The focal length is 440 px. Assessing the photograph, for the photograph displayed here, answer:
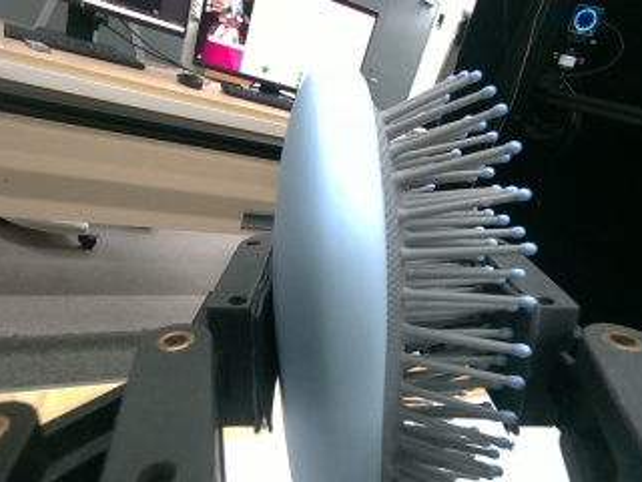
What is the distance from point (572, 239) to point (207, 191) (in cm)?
109.2

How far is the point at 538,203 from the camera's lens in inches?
52.84

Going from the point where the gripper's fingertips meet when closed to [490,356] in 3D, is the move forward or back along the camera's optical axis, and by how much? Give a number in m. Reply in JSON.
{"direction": "back", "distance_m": 0.033}

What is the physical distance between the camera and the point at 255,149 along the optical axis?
1.004m

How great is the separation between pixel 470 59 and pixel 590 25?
0.331 metres

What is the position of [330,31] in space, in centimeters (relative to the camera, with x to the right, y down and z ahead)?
(3.3, -76.6, 158.5)

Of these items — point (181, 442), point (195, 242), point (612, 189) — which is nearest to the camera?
point (181, 442)

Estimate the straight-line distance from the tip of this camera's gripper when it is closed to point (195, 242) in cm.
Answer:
200.6

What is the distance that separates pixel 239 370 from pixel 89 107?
0.901 metres

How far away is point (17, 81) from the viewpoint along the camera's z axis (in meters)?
0.976

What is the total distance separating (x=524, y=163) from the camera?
1.348m

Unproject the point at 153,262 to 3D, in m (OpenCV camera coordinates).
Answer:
(-0.676, 0.085, 1.767)

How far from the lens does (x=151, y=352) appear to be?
6.9cm

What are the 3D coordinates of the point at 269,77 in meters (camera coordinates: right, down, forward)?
(-0.186, -0.595, 1.585)

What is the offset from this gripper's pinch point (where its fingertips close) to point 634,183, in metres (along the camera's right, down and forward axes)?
(0.788, -0.153, 0.974)

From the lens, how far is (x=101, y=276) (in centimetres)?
157.0

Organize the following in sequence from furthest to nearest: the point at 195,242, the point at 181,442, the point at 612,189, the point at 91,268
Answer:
the point at 195,242
the point at 91,268
the point at 612,189
the point at 181,442

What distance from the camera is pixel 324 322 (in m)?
0.068

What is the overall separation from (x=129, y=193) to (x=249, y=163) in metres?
0.361

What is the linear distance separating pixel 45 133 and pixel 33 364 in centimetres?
59.9

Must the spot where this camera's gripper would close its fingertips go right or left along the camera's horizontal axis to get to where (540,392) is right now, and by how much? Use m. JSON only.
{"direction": "right", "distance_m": 0.029}

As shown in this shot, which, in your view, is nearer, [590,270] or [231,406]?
[231,406]

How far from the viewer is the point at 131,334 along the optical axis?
1352 mm

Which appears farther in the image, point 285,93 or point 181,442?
point 285,93

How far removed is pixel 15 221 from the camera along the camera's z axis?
1.627 meters

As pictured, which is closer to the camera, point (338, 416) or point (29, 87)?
point (338, 416)

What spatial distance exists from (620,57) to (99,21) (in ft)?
5.147
